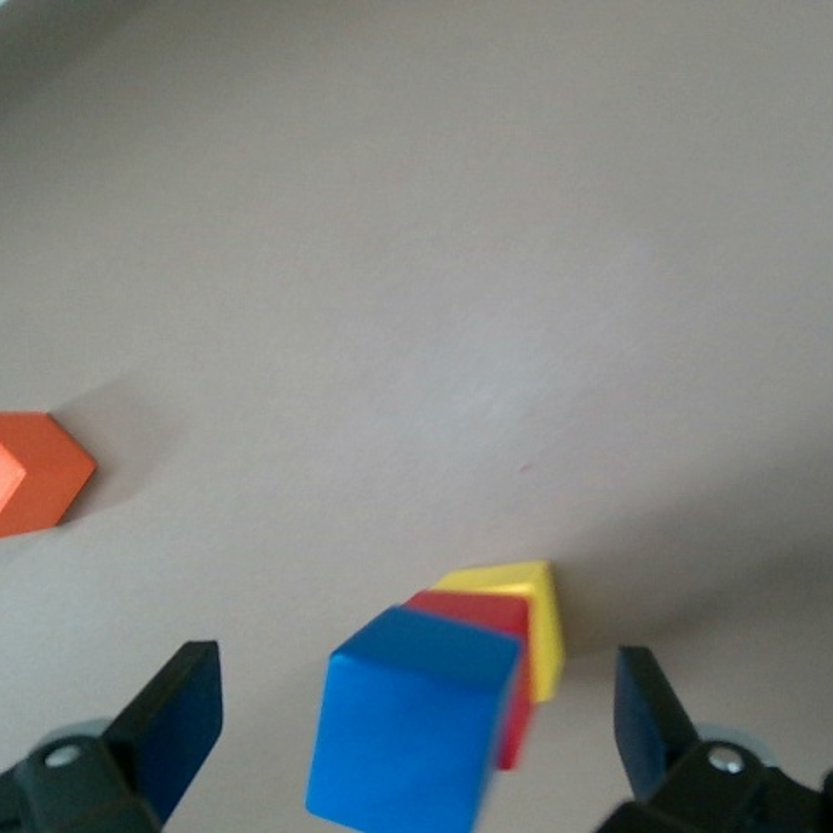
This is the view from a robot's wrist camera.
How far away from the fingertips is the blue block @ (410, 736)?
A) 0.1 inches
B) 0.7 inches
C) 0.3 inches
B) 0.7 inches

